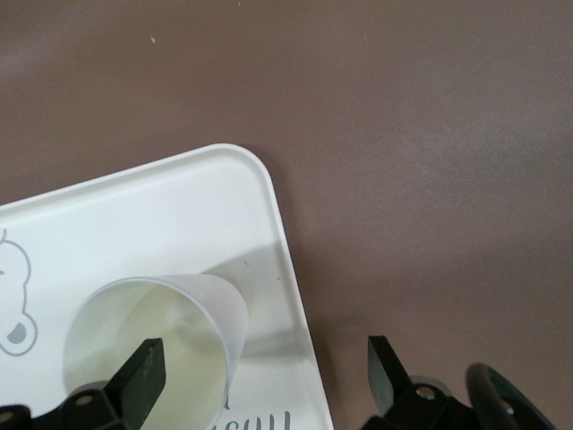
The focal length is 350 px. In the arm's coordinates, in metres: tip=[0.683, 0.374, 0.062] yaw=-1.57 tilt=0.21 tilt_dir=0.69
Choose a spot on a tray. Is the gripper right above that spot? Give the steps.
Tray: at (195, 210)
Going straight down, the gripper lands at: (283, 312)
Gap right in the image ≈ -0.058 m
Gap up in the image ≈ 0.067 m
Image right, in the arm's axes = (cos(yaw), sin(yaw)) = (cos(-1.57), sin(-1.57)) = (0.001, -1.000)
Image up, in the arm's axes = (-sin(yaw), cos(yaw)) = (1.000, 0.001)
Move = gap right × image right + gap up × image up = -0.058 × (0.001, -1.000) + 0.067 × (1.000, 0.001) = (0.067, 0.058) m
Goal = tip + move = (0.683, 0.374) + (0.067, 0.058) = (0.750, 0.432) m
Distance to move = √(0.067² + 0.058²) = 0.089 m
Lined up (within 0.02 m)? 0.089 ≥ 0.02, so no
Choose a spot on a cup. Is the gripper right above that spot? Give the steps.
Cup: at (213, 311)
Going straight down, the gripper lands at: (283, 312)
Gap right in the image ≈ -0.024 m
Gap up in the image ≈ 0.016 m
Image right, in the arm's axes = (cos(yaw), sin(yaw)) = (cos(-1.57), sin(-1.57)) = (0.001, -1.000)
Image up, in the arm's axes = (-sin(yaw), cos(yaw)) = (1.000, 0.001)
Move = gap right × image right + gap up × image up = -0.024 × (0.001, -1.000) + 0.016 × (1.000, 0.001) = (0.016, 0.024) m
Goal = tip + move = (0.683, 0.374) + (0.016, 0.024) = (0.699, 0.398) m
Distance to move = √(0.016² + 0.024²) = 0.029 m
Lined up (within 0.02 m)? 0.029 ≥ 0.02, so no
